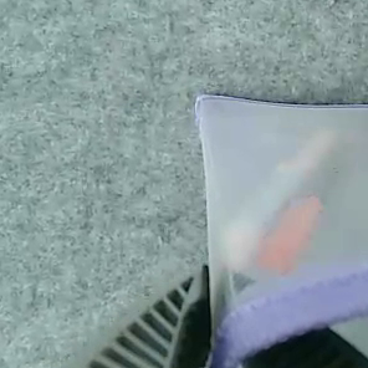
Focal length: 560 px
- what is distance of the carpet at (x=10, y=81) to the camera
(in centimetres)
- 30.8 centimetres.
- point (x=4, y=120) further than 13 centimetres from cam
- Yep.
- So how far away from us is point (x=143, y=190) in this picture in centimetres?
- 29.3 centimetres.
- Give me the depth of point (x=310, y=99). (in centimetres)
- 29.2 centimetres.
